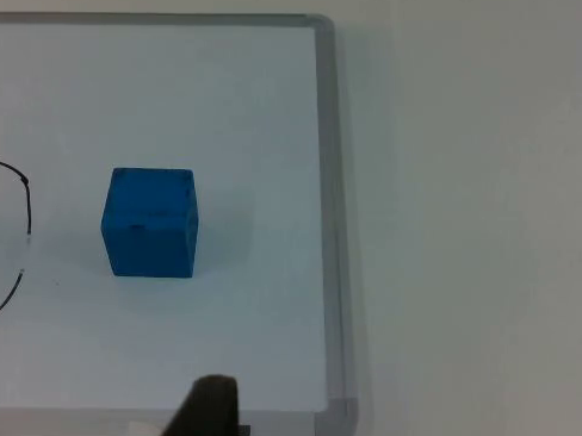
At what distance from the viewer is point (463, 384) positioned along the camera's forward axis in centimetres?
41.6

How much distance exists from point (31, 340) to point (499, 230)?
1.001 ft

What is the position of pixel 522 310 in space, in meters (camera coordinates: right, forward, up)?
(0.141, 0.449, -0.057)

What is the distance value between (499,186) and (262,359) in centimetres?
21.6

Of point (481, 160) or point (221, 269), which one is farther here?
point (481, 160)

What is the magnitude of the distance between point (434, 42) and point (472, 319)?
0.279m

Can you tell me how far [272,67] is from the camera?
1.950ft

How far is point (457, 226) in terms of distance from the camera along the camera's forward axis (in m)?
0.492

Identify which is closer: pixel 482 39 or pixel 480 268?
pixel 480 268

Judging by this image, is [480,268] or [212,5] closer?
[480,268]

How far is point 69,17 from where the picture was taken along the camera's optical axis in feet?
2.086

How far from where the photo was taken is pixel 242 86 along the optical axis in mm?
579

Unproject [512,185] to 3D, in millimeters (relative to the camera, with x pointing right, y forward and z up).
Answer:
(155, 517, 23)

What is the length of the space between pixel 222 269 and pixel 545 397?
203mm

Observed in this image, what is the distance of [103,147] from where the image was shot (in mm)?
533

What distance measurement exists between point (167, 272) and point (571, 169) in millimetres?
295

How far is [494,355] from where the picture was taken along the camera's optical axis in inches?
16.86

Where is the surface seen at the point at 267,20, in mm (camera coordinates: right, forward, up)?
(-20, 635, 171)

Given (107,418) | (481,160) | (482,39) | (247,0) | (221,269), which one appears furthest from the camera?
(247,0)

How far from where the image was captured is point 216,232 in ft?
1.576

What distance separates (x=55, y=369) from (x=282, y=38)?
340mm

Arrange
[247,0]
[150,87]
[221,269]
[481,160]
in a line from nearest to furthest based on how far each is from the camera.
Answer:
[221,269] < [481,160] < [150,87] < [247,0]

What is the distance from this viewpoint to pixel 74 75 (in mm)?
585
